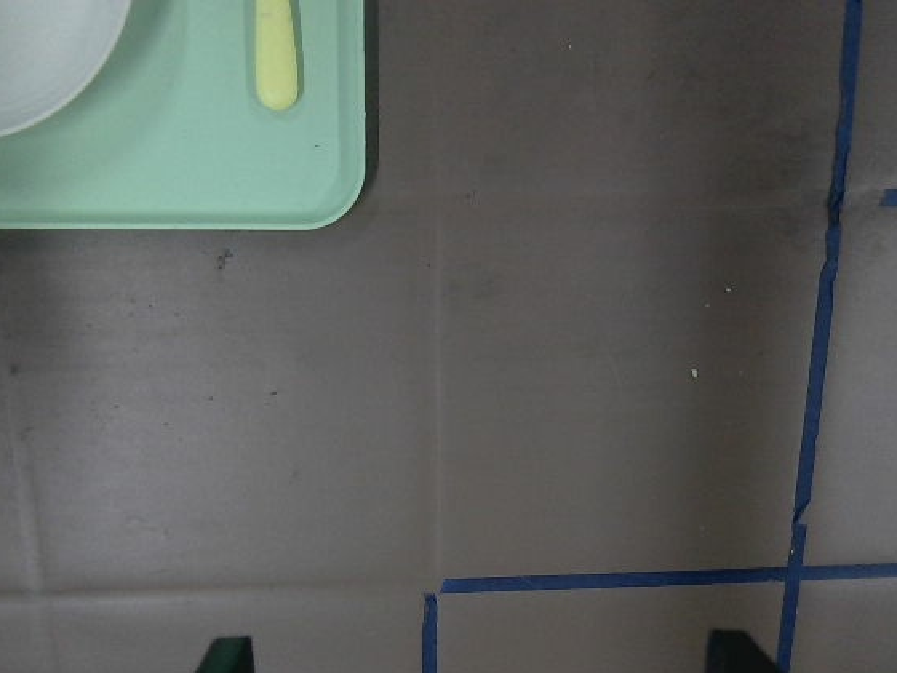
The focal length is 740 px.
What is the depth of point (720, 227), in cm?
43.2
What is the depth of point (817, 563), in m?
0.49
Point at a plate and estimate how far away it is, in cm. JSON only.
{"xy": [19, 72], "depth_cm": 39.2}
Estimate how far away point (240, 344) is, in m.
0.43
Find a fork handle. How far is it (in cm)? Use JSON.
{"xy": [275, 56], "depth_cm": 39.4}
